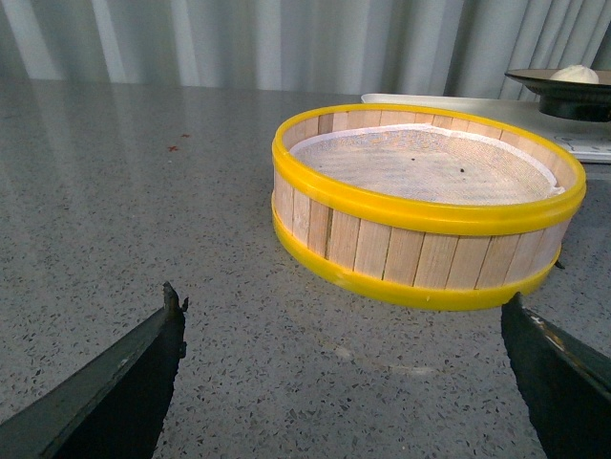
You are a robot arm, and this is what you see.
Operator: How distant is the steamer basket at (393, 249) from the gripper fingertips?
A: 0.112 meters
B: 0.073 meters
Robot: A
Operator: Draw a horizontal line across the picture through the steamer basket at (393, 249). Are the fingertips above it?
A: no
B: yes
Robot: A
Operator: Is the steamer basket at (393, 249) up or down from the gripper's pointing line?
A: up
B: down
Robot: B
